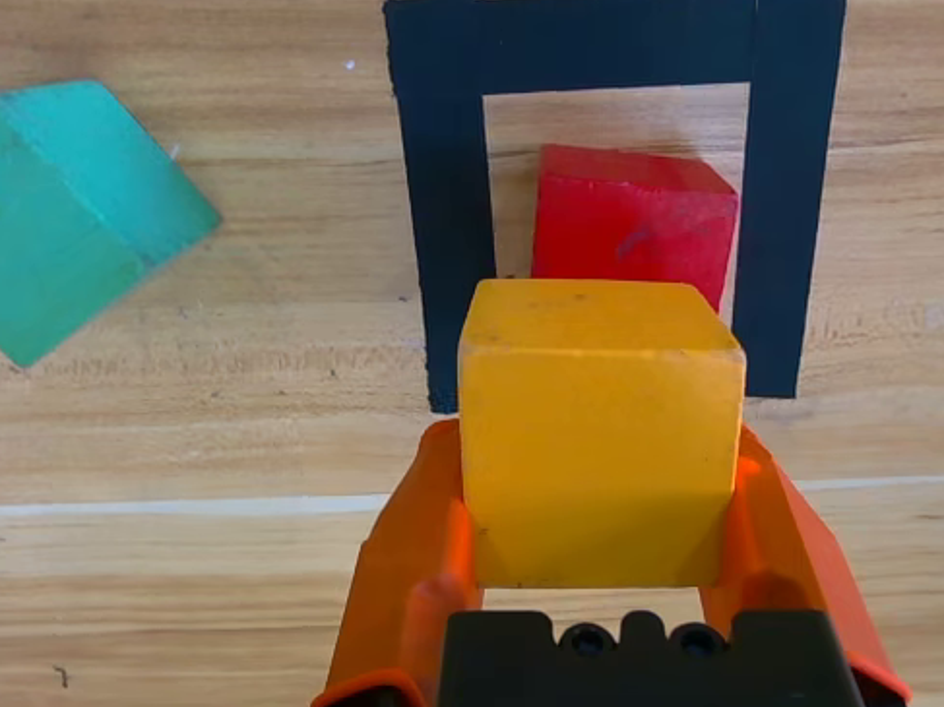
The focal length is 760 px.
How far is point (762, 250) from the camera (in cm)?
19.4
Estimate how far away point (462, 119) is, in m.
0.179
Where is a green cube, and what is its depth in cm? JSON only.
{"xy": [62, 204], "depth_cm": 14.6}
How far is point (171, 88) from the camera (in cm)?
17.5
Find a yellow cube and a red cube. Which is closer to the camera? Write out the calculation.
Yellow cube: pixel (601, 386), depth: about 11.3 cm
Red cube: pixel (623, 214), depth: about 14.8 cm
Depths: 11.3 < 14.8
Closer: yellow cube
